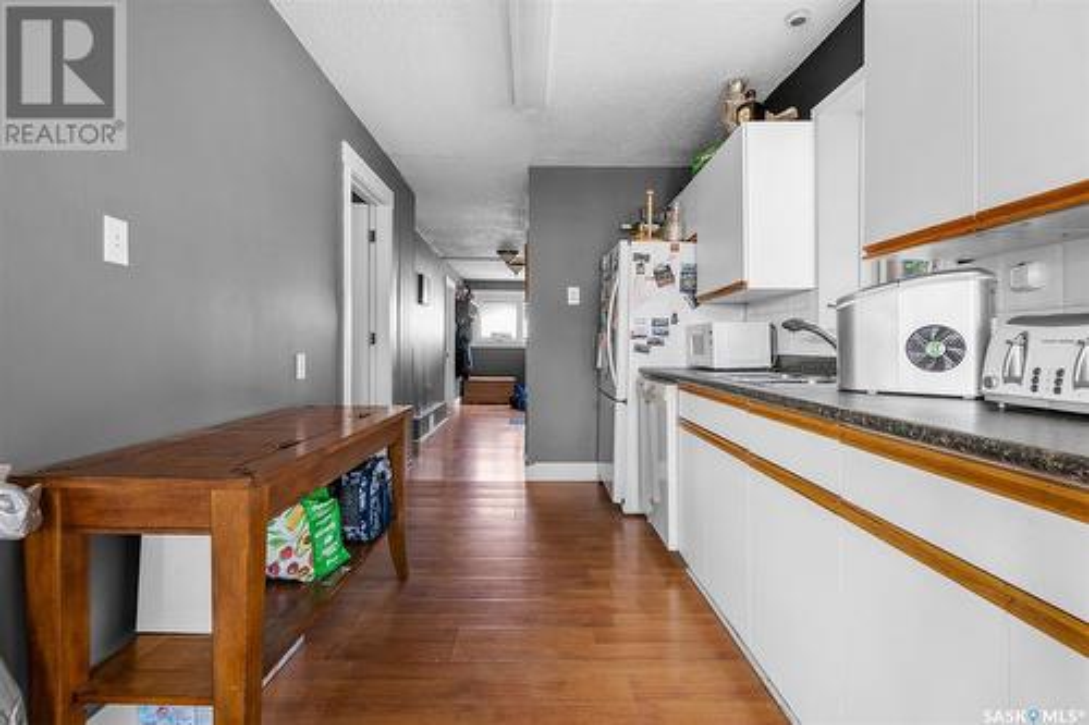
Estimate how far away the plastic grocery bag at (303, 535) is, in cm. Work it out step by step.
Edges: (318, 488), (318, 581)
Actual size ≈ 29.9 cm
Size in the image = 581 - 488 = 93 px
Focal length ≈ 550 px
Depth = focal length * actual size / size in the image = 550 * 29.9 / 93 = 176.8 cm
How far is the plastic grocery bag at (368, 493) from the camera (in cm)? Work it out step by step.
Edges: (368, 459), (370, 542)
Actual size ≈ 33.5 cm
Size in the image = sqrt((370 - 368)^2 + (542 - 459)^2) = 83 px
Depth = focal length * actual size / size in the image = 550 * 33.5 / 83 = 222.0 cm
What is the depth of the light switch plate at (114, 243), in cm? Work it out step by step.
Edges: (115, 217), (115, 264)
Actual size ≈ 12.3 cm
Size in the image = 264 - 217 = 47 px
Depth = focal length * actual size / size in the image = 550 * 12.3 / 47 = 143.9 cm
